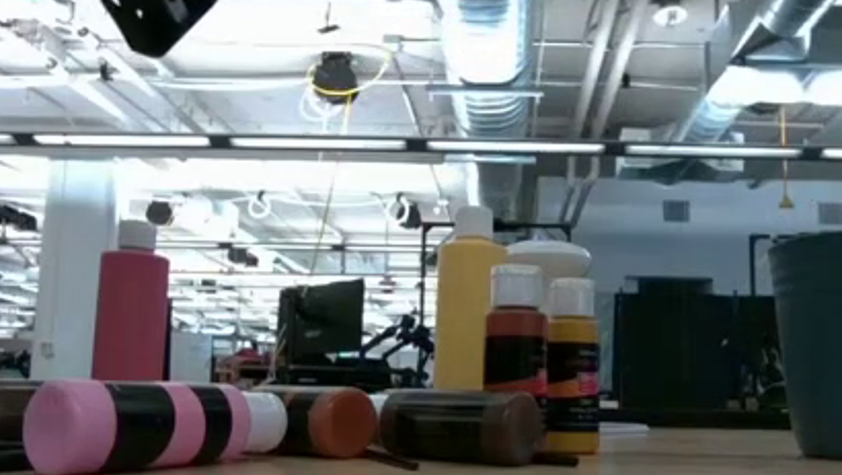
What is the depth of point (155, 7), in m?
0.339
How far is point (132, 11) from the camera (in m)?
0.309
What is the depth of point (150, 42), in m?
0.325
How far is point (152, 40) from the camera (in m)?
0.325
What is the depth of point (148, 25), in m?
0.320
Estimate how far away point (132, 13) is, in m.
0.309
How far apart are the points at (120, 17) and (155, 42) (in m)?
0.017
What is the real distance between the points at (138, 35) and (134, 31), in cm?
0.2
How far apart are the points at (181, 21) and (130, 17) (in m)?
0.030
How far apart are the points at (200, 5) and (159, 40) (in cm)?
3.1
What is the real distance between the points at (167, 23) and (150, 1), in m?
0.012
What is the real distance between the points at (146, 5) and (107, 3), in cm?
2.7
